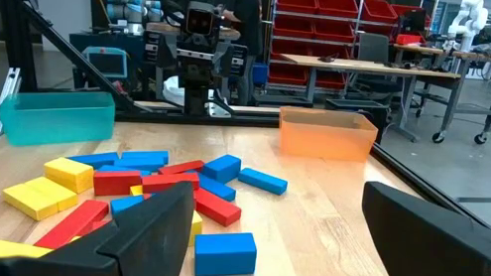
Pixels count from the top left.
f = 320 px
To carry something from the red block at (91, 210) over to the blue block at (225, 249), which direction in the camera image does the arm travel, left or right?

right

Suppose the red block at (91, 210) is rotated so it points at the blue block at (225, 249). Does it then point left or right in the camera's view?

right

